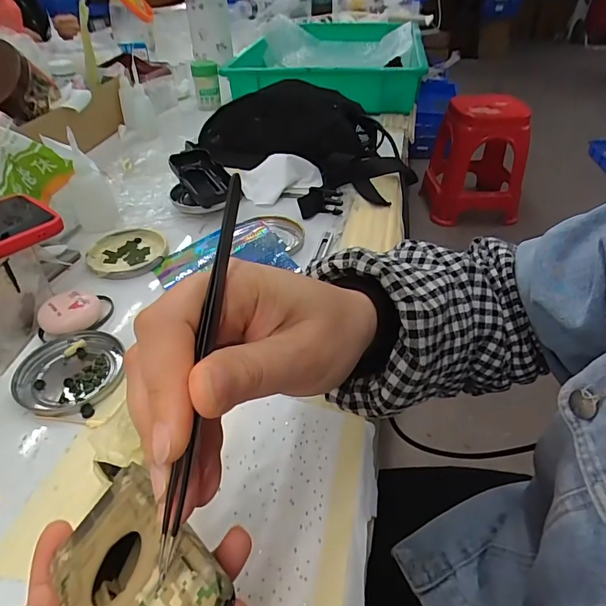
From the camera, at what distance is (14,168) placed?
0.424 meters

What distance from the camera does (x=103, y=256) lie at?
468 mm

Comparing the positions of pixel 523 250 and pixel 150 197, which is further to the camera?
pixel 150 197

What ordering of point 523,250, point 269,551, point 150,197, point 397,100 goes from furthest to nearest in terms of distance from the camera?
point 397,100
point 150,197
point 523,250
point 269,551

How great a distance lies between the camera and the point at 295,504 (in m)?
0.261

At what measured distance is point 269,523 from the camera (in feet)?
0.831

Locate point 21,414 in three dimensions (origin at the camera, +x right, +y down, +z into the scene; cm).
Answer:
(-20.0, 7.9, 30.9)

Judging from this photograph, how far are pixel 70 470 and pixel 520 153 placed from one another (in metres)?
2.076

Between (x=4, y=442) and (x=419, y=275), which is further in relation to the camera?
(x=4, y=442)

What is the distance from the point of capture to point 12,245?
13.35 inches

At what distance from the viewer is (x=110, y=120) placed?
29.25 inches

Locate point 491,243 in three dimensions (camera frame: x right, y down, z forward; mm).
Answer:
(153, -49, 353)

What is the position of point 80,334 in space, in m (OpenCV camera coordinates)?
(-0.186, 0.027, 0.365)

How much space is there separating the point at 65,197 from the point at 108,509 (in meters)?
0.406

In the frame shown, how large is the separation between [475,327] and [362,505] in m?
0.141

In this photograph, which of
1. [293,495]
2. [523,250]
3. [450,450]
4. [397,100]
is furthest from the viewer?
[397,100]

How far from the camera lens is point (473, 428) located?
0.443m

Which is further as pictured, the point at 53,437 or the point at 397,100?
the point at 397,100

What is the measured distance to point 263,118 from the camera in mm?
665

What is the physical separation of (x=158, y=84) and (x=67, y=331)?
0.693 meters

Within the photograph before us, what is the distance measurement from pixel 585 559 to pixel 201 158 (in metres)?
0.546

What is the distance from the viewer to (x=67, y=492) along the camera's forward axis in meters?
0.268
